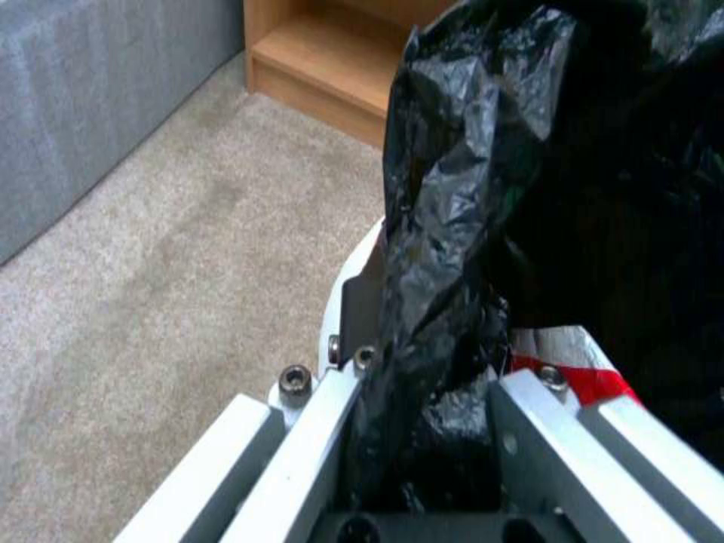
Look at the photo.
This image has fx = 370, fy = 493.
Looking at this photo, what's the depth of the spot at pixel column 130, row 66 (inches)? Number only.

20.6

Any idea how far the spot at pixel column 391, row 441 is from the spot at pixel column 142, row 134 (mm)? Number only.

637

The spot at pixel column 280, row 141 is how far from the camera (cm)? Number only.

65.4

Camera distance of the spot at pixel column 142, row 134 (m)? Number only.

0.579

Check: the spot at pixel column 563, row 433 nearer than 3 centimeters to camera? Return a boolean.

False

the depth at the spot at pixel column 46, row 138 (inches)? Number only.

17.1

